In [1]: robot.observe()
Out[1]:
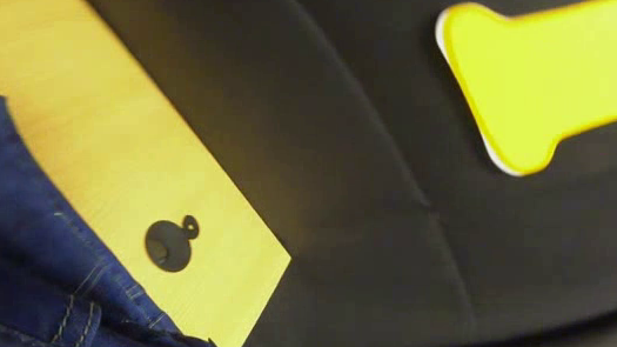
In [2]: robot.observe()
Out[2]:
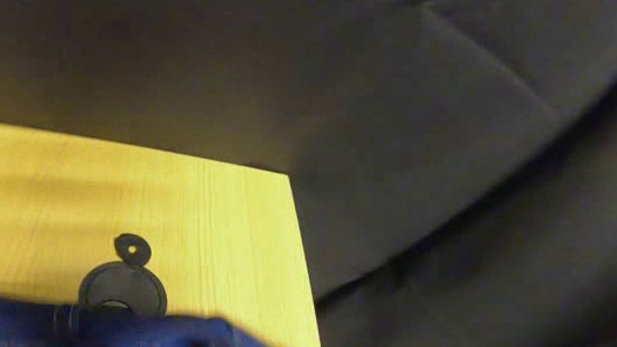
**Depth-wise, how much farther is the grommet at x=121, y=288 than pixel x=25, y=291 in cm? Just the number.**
5.2

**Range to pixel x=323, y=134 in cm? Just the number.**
33.7

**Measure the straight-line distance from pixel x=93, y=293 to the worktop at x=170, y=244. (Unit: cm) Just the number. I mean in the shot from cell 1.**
12.1

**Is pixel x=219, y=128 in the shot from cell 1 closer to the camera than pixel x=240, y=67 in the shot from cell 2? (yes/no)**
no

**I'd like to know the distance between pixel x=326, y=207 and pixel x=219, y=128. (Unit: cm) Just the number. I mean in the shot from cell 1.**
16.1

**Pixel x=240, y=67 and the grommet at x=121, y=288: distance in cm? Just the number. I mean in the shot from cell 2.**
22.5

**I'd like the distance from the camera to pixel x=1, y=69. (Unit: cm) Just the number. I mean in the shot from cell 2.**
20.0

